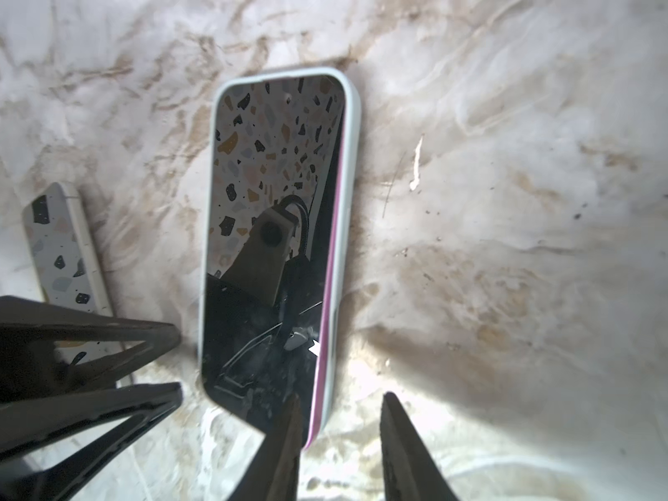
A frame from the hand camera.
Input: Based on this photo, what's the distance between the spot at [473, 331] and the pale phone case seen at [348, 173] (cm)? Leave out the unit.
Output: 7.4
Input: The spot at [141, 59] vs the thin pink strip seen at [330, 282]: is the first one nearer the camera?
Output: no
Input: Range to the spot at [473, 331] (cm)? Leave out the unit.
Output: 10.4
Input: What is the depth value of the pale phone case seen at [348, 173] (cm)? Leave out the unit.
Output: 11.0
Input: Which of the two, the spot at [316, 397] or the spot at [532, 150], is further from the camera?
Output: spot at [316, 397]
